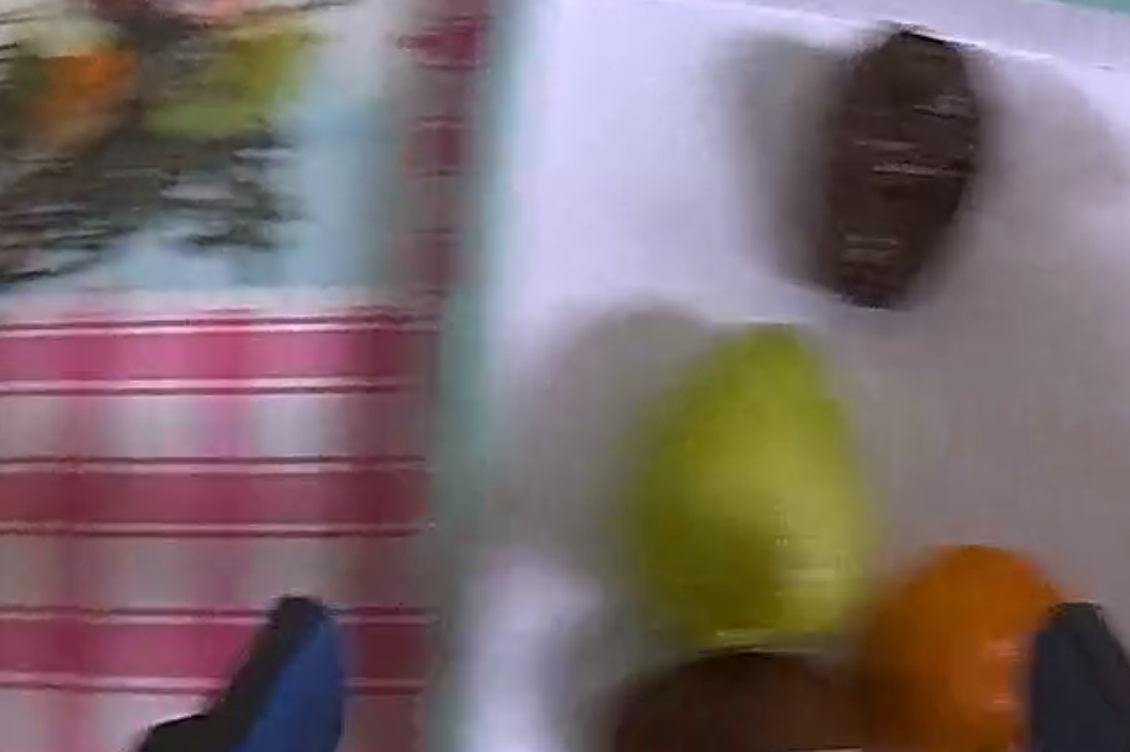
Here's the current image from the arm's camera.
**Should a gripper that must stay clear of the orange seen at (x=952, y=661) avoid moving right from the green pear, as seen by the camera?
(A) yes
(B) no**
A

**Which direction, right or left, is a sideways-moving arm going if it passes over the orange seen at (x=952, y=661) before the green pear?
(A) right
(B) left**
B

